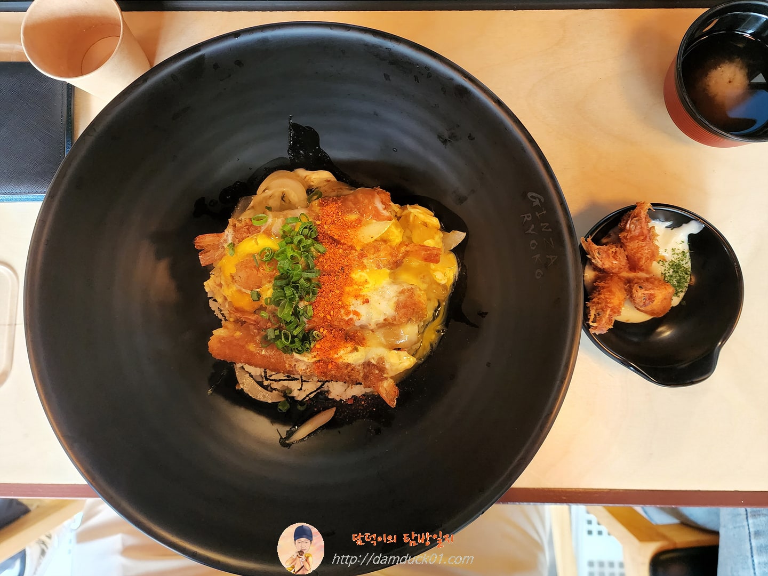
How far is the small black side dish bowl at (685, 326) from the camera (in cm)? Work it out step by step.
Edges: (663, 203), (663, 386)
Actual size: about 14.1 cm
Size in the image = 386 - 203 = 183 px
Focal length: about 510 px
Depth = focal length * actual size / size in the image = 510 * 14.1 / 183 = 39.3 cm
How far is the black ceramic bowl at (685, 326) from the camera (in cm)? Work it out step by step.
Edges: (664, 203), (664, 386)
Actual size: about 14.0 cm
Size in the image = 386 - 203 = 183 px
Depth = focal length * actual size / size in the image = 510 * 14.0 / 183 = 39.0 cm
